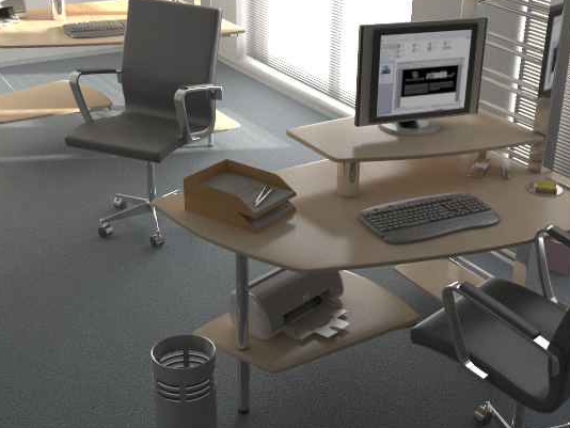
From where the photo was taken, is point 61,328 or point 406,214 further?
point 61,328

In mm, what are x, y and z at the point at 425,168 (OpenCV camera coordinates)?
(549, -180, 3678)

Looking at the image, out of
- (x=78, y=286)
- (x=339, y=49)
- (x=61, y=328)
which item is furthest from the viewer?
(x=339, y=49)

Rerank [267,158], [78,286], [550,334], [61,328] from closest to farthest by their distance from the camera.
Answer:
[550,334] < [61,328] < [78,286] < [267,158]

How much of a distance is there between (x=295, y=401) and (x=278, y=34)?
385cm

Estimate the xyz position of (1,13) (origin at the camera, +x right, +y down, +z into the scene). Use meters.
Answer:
(-1.56, -1.11, 5.51)

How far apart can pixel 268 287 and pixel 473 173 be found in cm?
92

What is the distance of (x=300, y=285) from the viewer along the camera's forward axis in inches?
137

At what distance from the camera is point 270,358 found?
329 cm

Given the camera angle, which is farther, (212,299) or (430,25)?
(212,299)

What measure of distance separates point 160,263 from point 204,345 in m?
1.29

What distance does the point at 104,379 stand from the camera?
3655 millimetres

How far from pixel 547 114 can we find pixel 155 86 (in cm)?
204

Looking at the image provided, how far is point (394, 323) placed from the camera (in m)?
3.49

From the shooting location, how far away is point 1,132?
5.97 metres

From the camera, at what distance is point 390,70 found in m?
3.44

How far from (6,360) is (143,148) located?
1114mm

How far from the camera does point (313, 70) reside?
6537mm

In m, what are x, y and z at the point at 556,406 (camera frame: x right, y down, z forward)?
(0.79, 0.56, 2.67)

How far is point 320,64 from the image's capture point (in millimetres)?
6456

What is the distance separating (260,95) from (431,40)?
3.37m

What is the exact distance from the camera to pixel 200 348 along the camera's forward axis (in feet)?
10.7

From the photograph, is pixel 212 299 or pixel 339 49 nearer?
pixel 212 299
